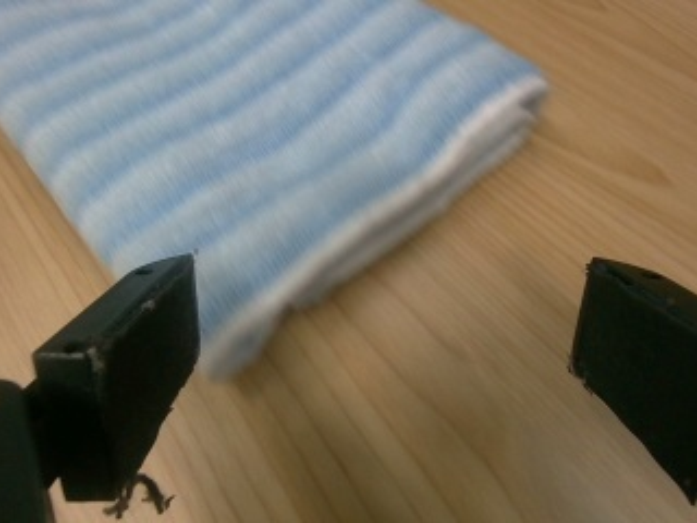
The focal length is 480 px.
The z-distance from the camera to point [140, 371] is 2.9 inches.
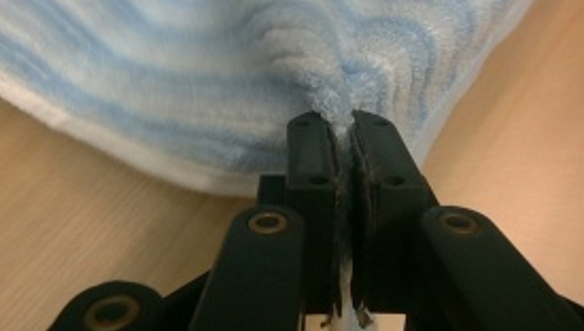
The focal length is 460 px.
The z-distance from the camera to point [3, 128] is 7.0 inches.
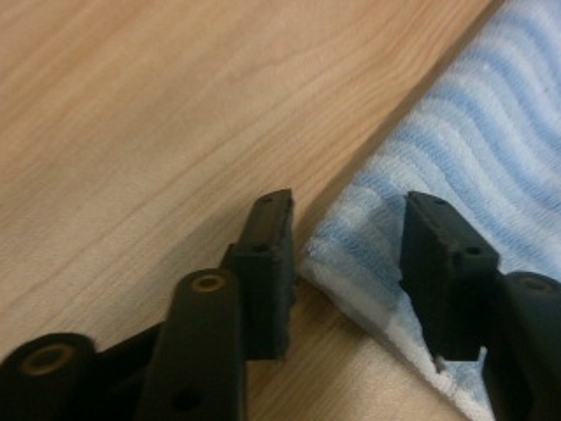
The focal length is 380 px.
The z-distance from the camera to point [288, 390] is 4.5 inches.
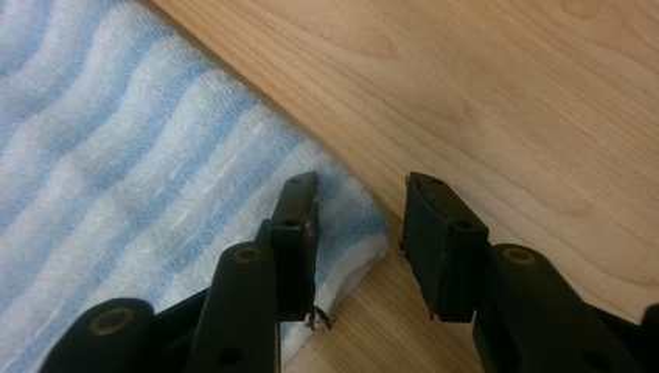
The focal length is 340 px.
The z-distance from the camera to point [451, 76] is 4.7 inches.
